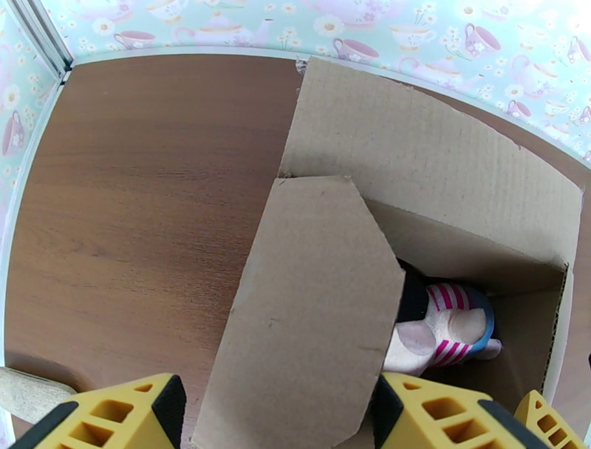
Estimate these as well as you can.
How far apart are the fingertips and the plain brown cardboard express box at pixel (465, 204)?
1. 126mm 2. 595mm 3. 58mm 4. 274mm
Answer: 1
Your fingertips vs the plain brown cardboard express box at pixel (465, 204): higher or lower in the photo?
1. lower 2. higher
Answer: 1
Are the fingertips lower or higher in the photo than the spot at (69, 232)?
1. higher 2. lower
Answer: 2
